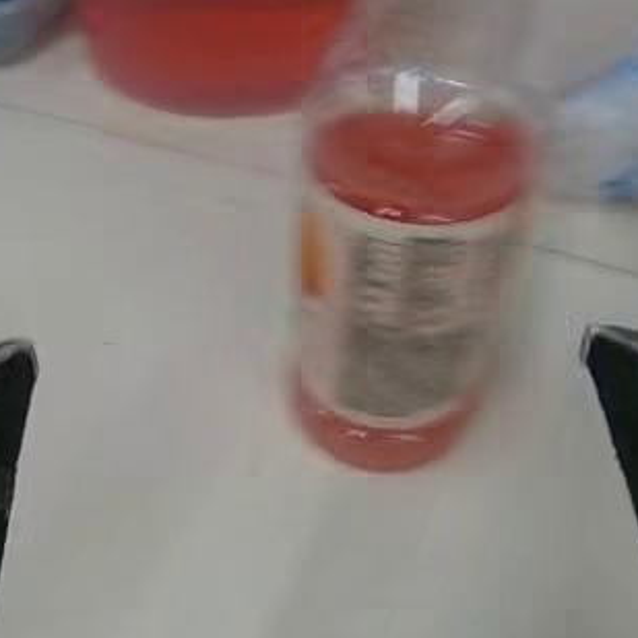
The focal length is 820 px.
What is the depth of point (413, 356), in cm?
21.2
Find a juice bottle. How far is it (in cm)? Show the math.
Position in the image: (422, 145)
Endpoints: (306, 148), (531, 159)
Size in the image = sqrt((531 - 306)^2 + (159 - 148)^2) = 225 px
Real size ≈ 5.1 cm
Depth = focal length * real size / size in the image = 820 * 5.1 / 225 = 18.6 cm
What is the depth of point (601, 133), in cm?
32.3
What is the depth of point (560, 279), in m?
0.319
